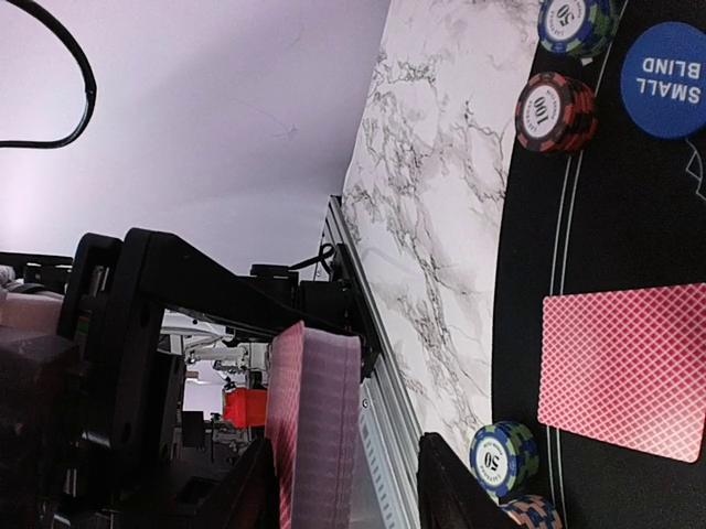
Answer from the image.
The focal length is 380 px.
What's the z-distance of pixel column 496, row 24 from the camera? 206 millimetres
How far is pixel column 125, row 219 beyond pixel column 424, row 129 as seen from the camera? 296 millimetres
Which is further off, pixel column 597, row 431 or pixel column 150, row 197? Pixel column 150, row 197
